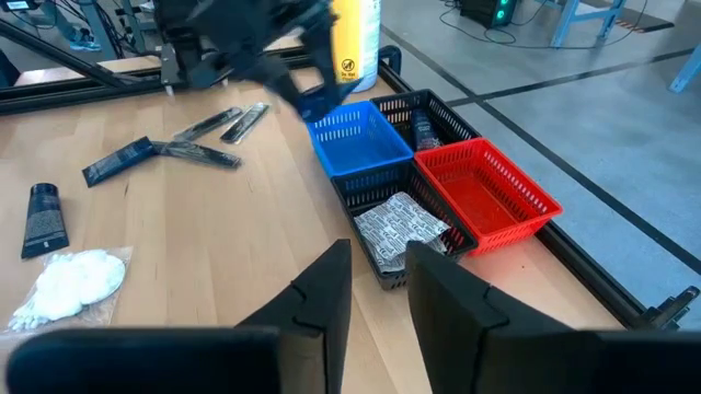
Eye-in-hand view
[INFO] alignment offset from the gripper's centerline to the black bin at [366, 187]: 0.5 in right, 3.8 in down.
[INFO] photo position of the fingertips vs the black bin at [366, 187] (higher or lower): Lower.
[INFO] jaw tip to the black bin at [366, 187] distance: 13.9 in.
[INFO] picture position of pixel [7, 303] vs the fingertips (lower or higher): Lower.
